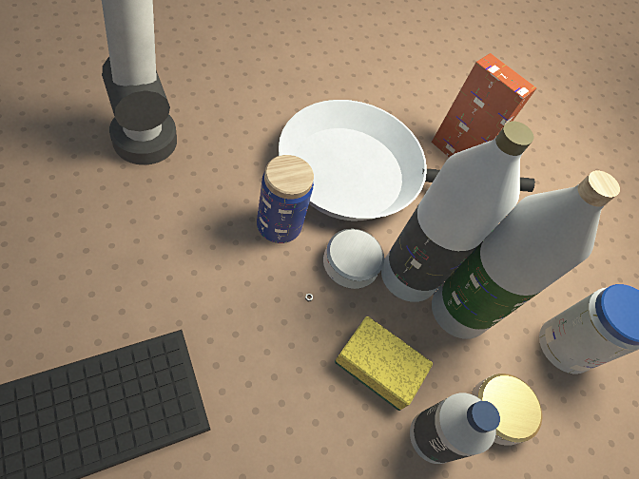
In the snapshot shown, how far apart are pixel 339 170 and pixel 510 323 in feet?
1.155

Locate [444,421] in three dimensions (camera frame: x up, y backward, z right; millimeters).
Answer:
(-198, -536, 135)

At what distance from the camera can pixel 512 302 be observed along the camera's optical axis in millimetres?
592

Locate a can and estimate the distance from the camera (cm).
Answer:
(512, 407), 63.0 cm

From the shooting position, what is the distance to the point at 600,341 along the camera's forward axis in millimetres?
618

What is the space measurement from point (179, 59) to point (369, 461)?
0.736 meters

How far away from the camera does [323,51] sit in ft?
3.157

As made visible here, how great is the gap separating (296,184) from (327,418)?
0.978 feet

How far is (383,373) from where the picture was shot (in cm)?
61.8

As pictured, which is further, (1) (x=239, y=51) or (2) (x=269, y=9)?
(2) (x=269, y=9)

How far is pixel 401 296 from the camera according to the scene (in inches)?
28.02

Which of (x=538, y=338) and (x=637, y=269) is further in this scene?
(x=637, y=269)

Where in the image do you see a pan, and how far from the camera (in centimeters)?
(359, 159), 83.4 centimeters

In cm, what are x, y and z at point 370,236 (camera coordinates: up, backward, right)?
(0.5, -72.2, 7.4)

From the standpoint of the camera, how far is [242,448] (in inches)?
22.79

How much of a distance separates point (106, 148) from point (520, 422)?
70.7 centimetres

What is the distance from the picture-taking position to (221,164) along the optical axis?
782mm

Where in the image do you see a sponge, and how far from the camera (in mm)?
[384,364], 624 mm

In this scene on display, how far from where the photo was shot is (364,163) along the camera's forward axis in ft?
2.725
